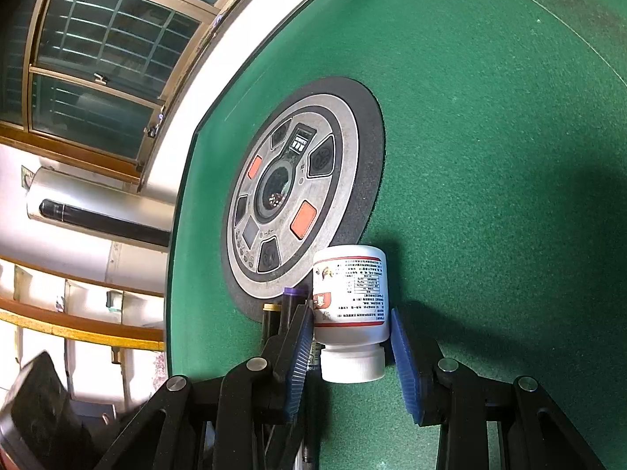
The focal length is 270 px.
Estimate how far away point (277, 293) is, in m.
0.206
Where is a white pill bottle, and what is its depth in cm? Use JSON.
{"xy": [351, 310], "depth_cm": 11.3}
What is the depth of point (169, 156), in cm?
136.2
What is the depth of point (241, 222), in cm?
27.4
